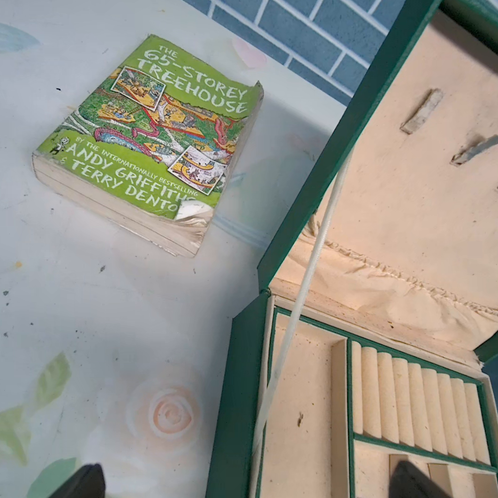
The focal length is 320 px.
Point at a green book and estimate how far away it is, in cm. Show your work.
Location: (140, 154)
Endpoints: (80, 105), (229, 174)
Span in pixels = √((229 − 80)² + (174 − 105)²) = 164 px
Actual span ≈ 12.8 cm
Distance = focal length × actual span / span in pixels = 320 × 12.8 / 164 = 25.0 cm
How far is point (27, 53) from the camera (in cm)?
28.0
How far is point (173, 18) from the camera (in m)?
0.390
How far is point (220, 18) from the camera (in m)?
0.422
